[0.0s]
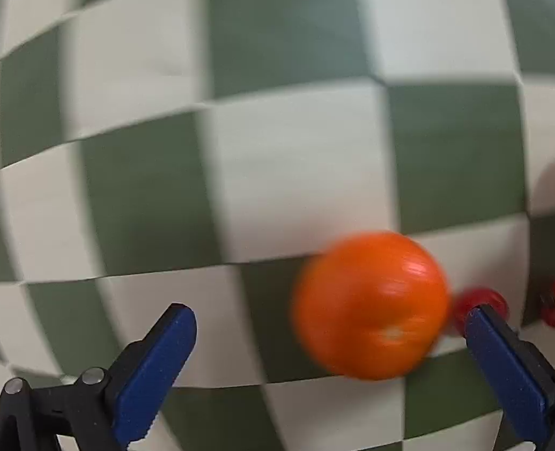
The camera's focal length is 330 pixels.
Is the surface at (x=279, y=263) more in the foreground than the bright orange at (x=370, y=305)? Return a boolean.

false

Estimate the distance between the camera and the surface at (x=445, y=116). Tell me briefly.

0.14 meters, roughly.

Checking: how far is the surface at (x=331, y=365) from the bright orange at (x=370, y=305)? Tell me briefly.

Approximately 0.03 meters.

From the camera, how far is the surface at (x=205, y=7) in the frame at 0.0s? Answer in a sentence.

It's roughly 0.13 meters from the lens.

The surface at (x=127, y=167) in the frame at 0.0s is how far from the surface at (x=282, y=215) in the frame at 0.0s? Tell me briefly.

Around 0.08 meters, point to point.

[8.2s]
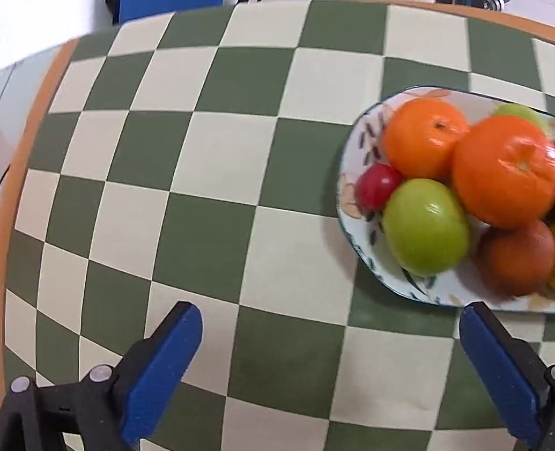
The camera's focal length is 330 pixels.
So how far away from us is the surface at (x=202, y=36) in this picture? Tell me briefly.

About 0.30 meters.

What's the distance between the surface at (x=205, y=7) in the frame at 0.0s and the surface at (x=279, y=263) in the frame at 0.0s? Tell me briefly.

approx 0.13 meters

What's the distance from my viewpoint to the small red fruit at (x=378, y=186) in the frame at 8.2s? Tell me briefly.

Depth: 0.20 meters.

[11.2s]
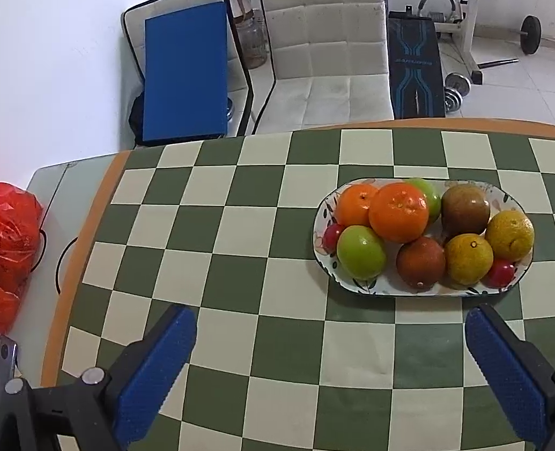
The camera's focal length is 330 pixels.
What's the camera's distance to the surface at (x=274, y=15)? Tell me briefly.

Around 0.90 meters.

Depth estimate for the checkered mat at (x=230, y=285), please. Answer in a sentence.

It's about 0.41 meters away.

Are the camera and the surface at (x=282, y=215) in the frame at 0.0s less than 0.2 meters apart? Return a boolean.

true

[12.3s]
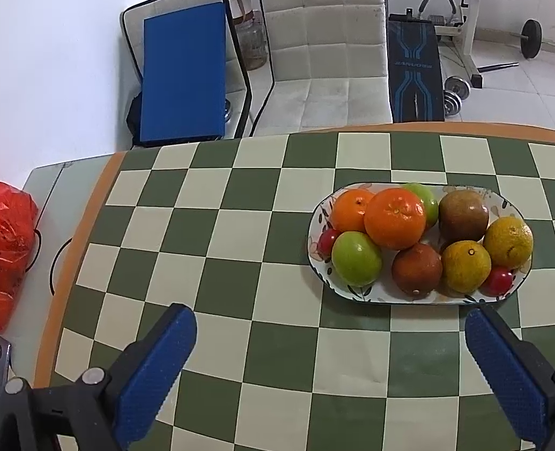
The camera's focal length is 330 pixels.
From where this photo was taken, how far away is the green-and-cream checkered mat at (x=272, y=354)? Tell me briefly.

About 0.35 meters.

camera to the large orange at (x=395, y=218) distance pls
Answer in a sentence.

I'd say 0.30 meters.

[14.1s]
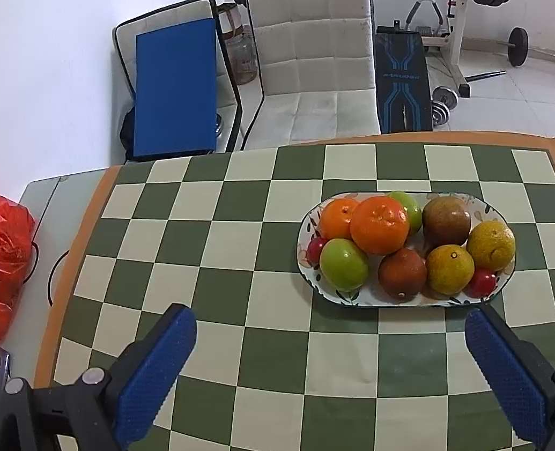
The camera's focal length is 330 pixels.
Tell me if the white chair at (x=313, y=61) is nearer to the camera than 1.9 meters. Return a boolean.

true

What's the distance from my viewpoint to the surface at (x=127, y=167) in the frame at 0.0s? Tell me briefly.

0.15 meters.

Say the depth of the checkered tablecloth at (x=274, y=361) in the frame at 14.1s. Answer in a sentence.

It's roughly 0.36 meters from the lens.

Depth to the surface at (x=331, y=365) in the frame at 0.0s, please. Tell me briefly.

Roughly 0.12 meters.

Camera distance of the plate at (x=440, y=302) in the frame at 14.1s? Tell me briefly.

Roughly 0.33 meters.

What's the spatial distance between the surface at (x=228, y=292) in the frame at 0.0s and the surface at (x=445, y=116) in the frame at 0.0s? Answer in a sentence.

They're about 0.14 meters apart.

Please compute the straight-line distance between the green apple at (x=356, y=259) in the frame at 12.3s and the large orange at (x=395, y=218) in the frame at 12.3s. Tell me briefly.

Looks like 0.06 meters.

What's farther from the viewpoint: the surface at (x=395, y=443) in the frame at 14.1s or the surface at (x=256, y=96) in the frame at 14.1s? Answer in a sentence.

The surface at (x=256, y=96) in the frame at 14.1s is farther.

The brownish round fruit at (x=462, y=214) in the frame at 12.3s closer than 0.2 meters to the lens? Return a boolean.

false

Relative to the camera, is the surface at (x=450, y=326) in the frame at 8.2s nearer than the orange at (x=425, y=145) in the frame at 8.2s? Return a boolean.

false

